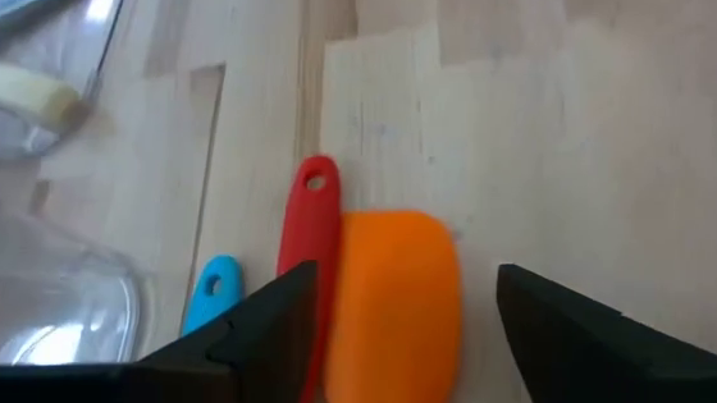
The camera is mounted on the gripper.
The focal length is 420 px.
The camera is separated from the orange flat plastic spatula blade @ (391, 308) by 114mm.
The depth at the blue slim plastic utensil handle @ (214, 291) is 137mm.
From where the picture was taken, the surface at (188, 221) is about 153mm away.
In this image, the depth of the red slim plastic utensil handle @ (306, 250) is roughly 126mm.
Measured from the camera, the closer of the surface at (520, 172) and the surface at (14, 86) is the surface at (520, 172).
